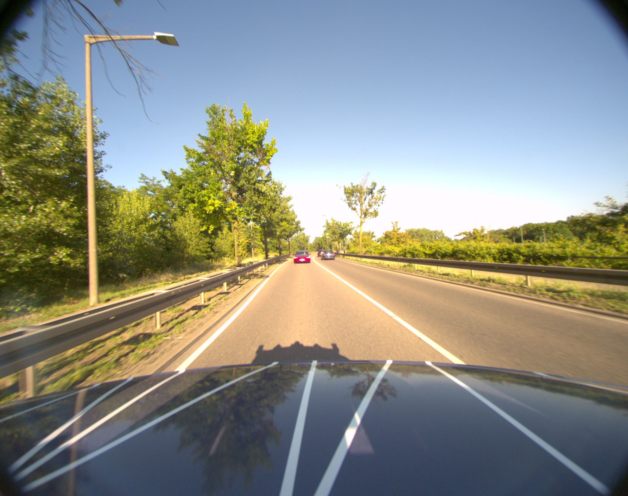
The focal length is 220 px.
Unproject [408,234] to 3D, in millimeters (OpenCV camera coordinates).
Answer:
(12520, -2125, 29543)

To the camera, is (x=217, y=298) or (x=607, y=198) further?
(x=607, y=198)

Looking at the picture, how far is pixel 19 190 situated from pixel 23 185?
25cm

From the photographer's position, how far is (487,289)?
23.0 feet

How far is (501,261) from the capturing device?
11.7 metres

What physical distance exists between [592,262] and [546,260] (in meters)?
1.32

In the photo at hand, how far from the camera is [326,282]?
1053cm

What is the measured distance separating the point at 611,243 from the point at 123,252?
2199 centimetres

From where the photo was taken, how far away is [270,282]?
1115 cm

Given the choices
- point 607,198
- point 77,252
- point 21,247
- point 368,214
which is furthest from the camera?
point 368,214

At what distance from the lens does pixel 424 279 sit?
33.0 ft

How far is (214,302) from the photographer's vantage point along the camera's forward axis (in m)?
6.98

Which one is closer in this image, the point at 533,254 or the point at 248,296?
the point at 248,296

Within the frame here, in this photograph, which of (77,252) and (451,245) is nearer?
(77,252)

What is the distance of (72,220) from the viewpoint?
351 inches

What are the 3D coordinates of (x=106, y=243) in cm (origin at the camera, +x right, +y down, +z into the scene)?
(-1008, -32, 1065)

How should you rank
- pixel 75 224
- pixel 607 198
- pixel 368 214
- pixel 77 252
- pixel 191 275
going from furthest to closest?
pixel 368 214
pixel 191 275
pixel 607 198
pixel 77 252
pixel 75 224

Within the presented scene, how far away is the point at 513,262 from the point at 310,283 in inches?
399

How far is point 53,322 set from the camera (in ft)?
18.5

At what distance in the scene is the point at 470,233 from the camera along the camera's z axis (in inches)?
819

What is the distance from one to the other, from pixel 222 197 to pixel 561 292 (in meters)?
13.2

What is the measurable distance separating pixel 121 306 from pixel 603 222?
18.5m

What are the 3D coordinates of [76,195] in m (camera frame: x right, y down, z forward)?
(-9.56, -2.20, 8.84)
